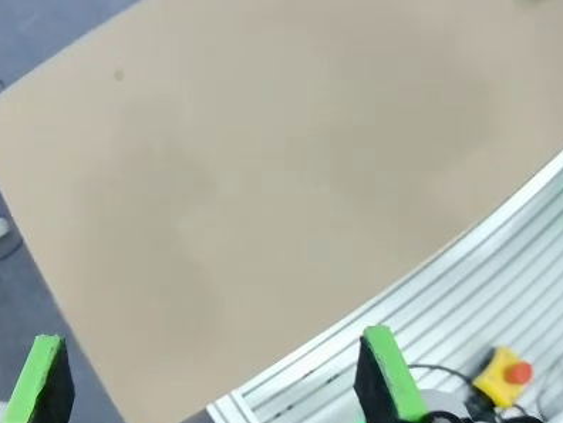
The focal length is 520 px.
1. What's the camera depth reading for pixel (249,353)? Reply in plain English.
It's 69.1 centimeters away.
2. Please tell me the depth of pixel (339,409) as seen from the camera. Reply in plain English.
81.3 centimeters or so.
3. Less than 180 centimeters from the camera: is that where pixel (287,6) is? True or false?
True.
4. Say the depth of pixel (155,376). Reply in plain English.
It's 68.2 centimeters away.
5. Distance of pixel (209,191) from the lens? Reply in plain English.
Pixel (209,191) sits about 73.4 centimeters away.
